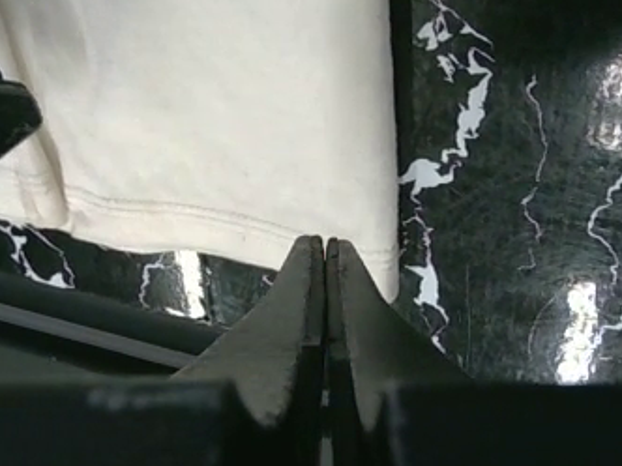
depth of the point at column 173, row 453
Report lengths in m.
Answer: approx. 0.034 meters
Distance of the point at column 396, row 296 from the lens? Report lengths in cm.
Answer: approx. 23.0 centimeters
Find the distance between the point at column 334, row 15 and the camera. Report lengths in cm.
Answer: approx. 17.7 centimeters
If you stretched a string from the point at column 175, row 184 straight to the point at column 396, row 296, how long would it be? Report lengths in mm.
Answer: approx. 77 millimeters
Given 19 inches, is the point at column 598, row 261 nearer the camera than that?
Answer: yes
